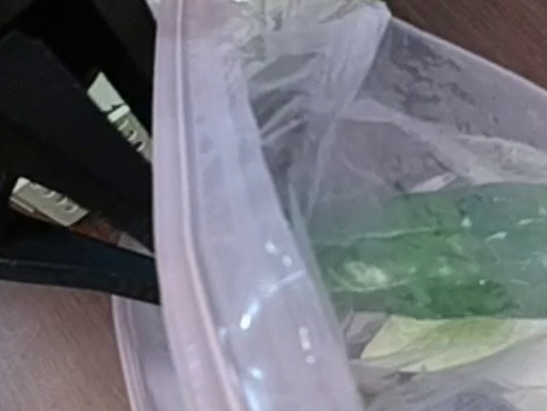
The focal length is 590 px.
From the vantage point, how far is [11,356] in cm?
35.8

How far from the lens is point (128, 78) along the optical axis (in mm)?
127

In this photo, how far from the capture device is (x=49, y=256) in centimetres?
12.7

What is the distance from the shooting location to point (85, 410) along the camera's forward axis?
339mm

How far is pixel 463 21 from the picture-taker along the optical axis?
397 millimetres

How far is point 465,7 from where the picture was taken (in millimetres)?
401

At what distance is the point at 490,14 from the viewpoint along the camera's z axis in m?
0.40

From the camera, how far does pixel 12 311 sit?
0.37 meters

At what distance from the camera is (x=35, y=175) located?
0.10 m
